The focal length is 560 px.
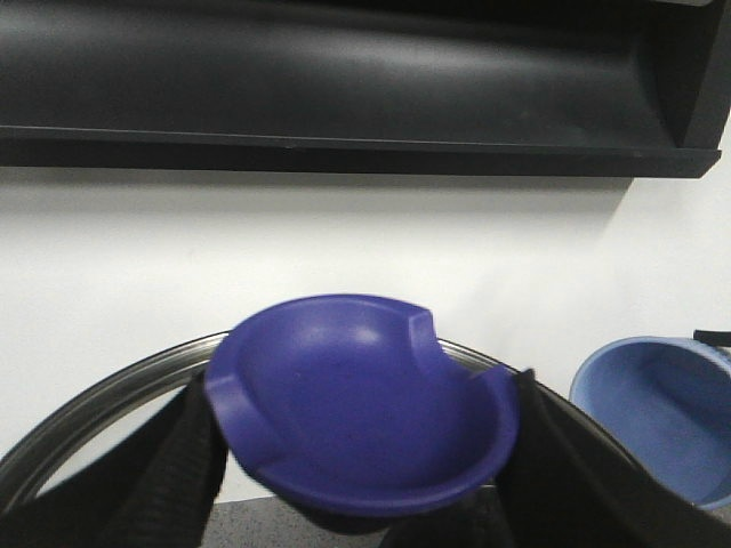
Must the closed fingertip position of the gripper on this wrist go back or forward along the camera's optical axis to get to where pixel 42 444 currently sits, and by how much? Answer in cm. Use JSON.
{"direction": "forward", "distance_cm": 3.2}

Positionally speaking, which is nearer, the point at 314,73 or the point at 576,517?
the point at 576,517

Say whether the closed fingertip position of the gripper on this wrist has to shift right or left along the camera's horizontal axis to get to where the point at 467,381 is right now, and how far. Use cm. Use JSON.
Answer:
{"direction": "right", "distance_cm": 2.1}

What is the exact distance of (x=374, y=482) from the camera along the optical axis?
102 mm

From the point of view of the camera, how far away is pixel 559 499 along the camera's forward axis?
0.280 feet

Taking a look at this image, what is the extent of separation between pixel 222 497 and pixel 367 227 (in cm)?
26.9

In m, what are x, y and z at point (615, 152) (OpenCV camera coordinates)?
(0.173, -0.069, 0.394)

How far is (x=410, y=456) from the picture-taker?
107 mm

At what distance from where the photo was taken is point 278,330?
124 millimetres

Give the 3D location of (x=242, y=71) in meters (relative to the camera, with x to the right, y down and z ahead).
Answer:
(-0.075, -0.109, 0.341)

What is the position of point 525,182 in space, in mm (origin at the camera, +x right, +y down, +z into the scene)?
(131, -57, 464)

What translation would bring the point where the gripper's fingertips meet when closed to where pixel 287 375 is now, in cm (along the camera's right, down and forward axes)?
(-1.6, -0.7, 0.3)

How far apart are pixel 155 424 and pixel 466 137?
1.040 ft

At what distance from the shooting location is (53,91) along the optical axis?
314 millimetres

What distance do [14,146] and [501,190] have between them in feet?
1.106

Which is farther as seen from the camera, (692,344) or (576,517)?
(692,344)

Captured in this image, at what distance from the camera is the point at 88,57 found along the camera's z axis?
32.2 centimetres

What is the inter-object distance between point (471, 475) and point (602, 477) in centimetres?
2.1

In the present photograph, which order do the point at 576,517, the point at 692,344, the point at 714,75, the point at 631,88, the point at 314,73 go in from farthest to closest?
the point at 631,88
the point at 714,75
the point at 314,73
the point at 692,344
the point at 576,517

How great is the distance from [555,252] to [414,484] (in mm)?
423

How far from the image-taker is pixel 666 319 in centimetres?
54.5

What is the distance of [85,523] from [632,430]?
286mm

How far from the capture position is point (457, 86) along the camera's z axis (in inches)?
14.86

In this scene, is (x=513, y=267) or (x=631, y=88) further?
(x=513, y=267)

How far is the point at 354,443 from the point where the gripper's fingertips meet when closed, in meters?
0.008

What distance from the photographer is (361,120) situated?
35.5 cm

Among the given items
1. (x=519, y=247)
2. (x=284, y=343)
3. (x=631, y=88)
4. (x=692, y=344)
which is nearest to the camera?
(x=284, y=343)
